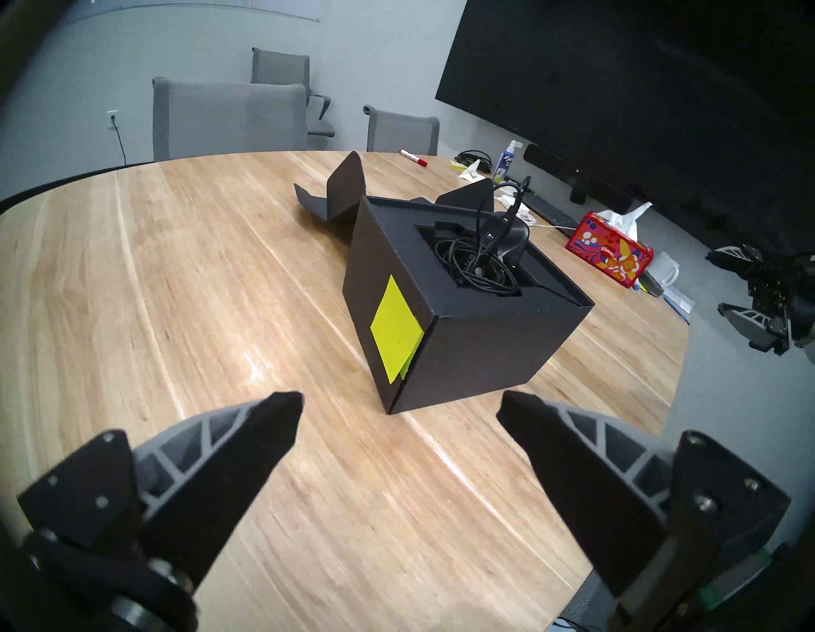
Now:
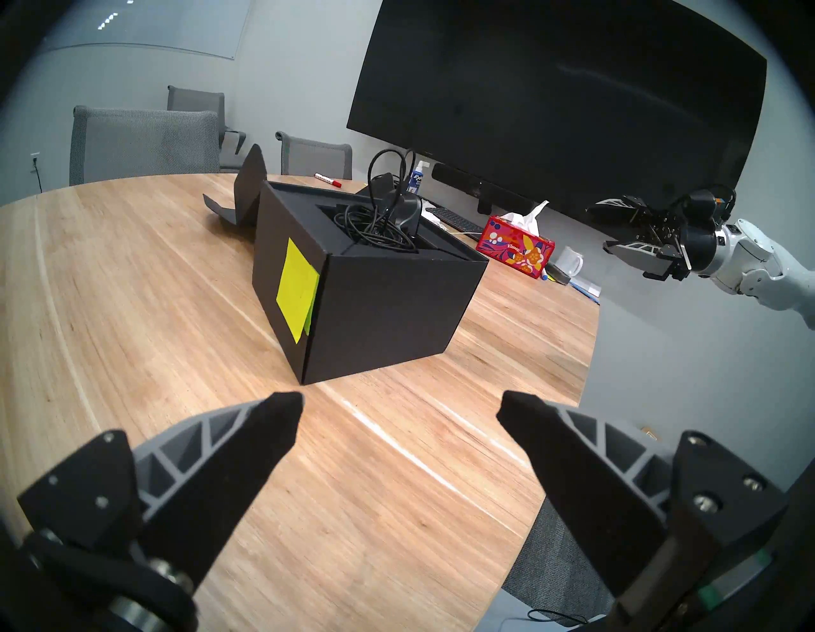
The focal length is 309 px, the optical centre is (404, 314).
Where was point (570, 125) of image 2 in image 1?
[680, 121]
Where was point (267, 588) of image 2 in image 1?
[349, 616]
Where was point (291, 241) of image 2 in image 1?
[392, 279]
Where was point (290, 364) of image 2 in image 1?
[377, 389]
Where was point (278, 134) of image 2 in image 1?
[366, 108]
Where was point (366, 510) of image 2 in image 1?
[440, 553]
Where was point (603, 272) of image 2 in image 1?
[697, 284]
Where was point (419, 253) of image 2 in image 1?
[521, 295]
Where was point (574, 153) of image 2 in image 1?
[682, 153]
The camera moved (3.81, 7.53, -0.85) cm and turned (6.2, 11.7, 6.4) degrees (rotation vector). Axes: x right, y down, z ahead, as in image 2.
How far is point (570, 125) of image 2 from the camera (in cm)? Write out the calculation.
Same point in image 1: (680, 121)
Lens distortion: too large to triangulate
Estimated depth ≈ 102.7 cm
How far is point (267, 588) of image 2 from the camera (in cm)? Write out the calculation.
Same point in image 1: (349, 616)
Lens distortion: too large to triangulate
Estimated depth ≈ 16.7 cm
